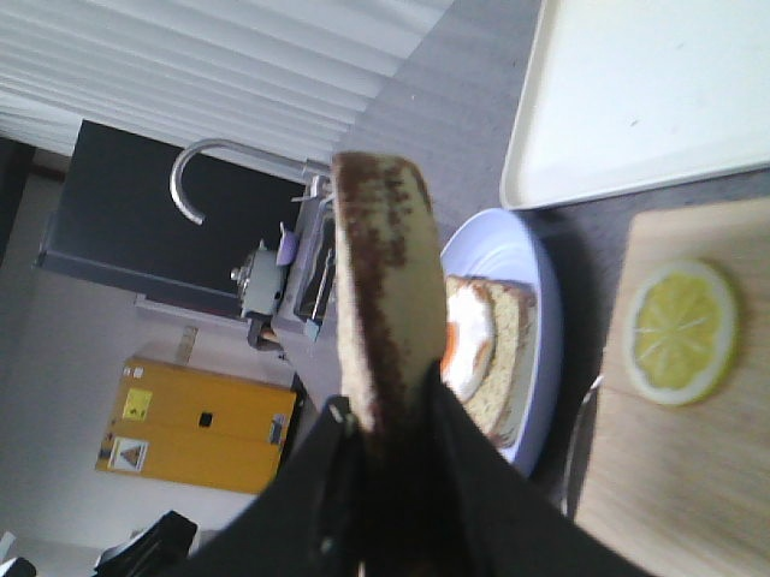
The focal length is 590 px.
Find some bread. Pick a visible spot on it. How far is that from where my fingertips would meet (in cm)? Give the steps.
Where the fingertips would meet: pixel (396, 437), depth: about 11.7 cm
Bread: pixel (496, 408), depth: about 34.4 cm
Forward = object depth - fingertip depth = 34.4 - 11.7 = 22.7 cm
Right of the fingertips: about 6.4 cm
Down from the fingertips: about 4.6 cm
Straight-line distance = sqrt(forward^2 + right^2 + down^2) = sqrt(22.7^2 + 6.4^2 + 4.6^2) = 24.0 cm
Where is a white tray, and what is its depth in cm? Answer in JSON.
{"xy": [645, 95], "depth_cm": 32.4}
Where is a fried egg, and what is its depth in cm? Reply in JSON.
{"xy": [469, 307], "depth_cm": 39.2}
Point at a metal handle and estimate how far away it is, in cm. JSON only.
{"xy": [205, 143], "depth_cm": 138.4}
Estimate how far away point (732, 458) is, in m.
0.200
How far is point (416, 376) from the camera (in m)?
0.101
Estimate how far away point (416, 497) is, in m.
0.098
